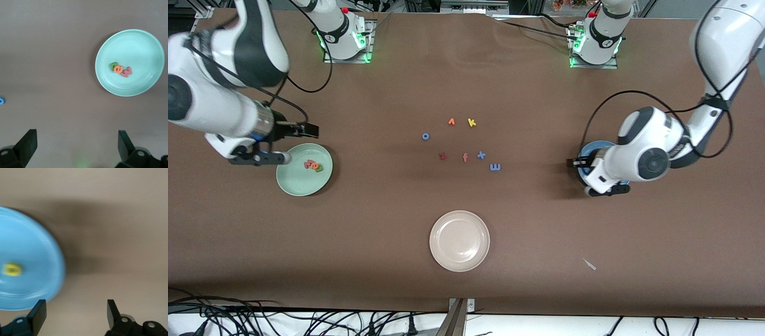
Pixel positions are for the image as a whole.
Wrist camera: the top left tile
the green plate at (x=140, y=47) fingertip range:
32.6 centimetres.
